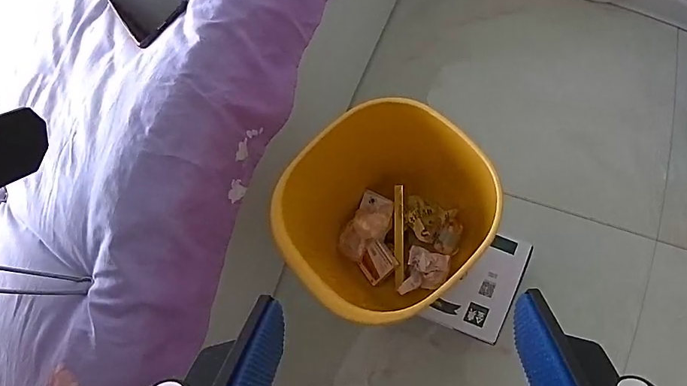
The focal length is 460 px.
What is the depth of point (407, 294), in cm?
64.2
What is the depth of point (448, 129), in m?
0.484
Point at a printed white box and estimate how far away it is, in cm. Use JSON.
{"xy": [487, 284], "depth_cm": 65.1}
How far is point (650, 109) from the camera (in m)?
0.858
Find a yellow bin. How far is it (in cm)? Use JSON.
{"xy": [322, 156], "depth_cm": 51.5}
